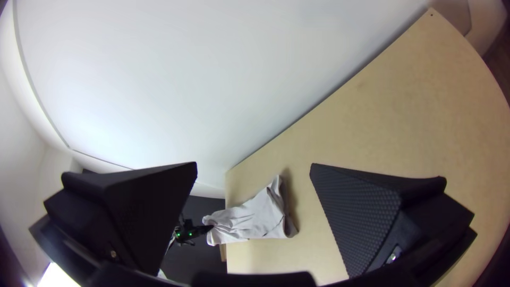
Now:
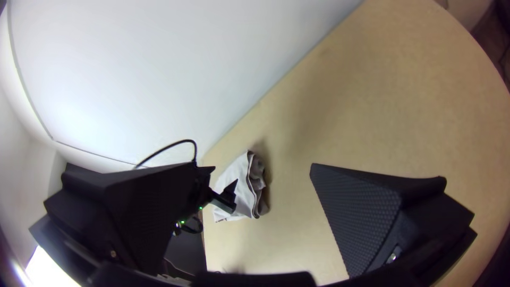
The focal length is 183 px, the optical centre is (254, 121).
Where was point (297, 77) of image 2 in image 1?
[328, 109]
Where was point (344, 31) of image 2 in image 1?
[377, 66]
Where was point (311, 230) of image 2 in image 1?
[336, 255]
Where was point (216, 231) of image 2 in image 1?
[239, 247]
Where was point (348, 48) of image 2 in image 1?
[381, 85]
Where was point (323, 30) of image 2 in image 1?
[354, 61]
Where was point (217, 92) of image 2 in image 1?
[245, 119]
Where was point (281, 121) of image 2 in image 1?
[311, 152]
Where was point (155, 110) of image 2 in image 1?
[180, 133]
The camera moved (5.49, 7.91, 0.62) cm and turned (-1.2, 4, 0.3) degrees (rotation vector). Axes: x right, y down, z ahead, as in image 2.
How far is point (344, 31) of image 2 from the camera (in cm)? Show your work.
Same point in image 1: (377, 66)
Lens distortion: too large to triangulate
Depth by eye ≈ 37.6 cm
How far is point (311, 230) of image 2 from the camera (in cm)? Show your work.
Same point in image 1: (336, 255)
Lens distortion: too large to triangulate
Depth by eye ≈ 33.9 cm
